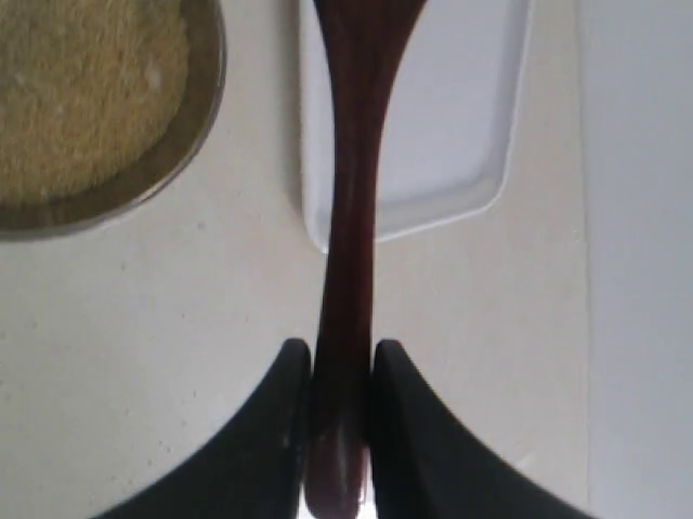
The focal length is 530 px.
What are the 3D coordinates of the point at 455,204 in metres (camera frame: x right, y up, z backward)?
(0.089, 0.026, -0.426)

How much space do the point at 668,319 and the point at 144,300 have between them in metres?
0.52

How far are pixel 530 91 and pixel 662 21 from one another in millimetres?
99

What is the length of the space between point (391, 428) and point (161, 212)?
0.741 ft

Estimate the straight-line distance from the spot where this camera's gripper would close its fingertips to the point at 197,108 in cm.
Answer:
14.0

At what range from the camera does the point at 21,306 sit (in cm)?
25.7

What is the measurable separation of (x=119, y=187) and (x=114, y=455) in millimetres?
189

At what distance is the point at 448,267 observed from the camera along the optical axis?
454 mm

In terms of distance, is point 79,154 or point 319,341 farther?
point 79,154

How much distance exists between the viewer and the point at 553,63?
442 millimetres

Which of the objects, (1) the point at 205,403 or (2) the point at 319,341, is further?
(1) the point at 205,403

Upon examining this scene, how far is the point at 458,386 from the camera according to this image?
21.04 inches

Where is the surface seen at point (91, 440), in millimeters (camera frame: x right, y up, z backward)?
(-143, -116, -306)

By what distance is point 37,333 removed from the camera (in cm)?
26.6

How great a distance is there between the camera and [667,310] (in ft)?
1.80

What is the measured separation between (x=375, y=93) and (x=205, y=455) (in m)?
0.07

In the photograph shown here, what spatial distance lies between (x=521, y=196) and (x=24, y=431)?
1.336 ft

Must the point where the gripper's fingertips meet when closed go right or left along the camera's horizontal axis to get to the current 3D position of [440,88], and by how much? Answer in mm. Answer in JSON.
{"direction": "right", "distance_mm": 67}

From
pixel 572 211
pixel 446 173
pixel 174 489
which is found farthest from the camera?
pixel 572 211

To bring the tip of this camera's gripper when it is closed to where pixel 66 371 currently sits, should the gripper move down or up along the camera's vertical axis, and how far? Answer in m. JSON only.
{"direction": "down", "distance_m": 0.038}

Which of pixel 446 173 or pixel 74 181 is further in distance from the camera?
pixel 446 173

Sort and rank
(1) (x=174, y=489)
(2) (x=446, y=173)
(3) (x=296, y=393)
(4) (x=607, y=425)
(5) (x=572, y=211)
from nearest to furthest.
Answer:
(1) (x=174, y=489)
(3) (x=296, y=393)
(2) (x=446, y=173)
(5) (x=572, y=211)
(4) (x=607, y=425)

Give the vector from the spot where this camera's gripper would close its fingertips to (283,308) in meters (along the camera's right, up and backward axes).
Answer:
(-0.040, -0.016, -0.238)

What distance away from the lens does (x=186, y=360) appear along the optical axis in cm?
32.5

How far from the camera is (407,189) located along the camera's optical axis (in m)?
0.39

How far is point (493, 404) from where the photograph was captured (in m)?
0.59

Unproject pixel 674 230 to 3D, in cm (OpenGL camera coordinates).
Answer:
(29.7, 0.6, -48.6)
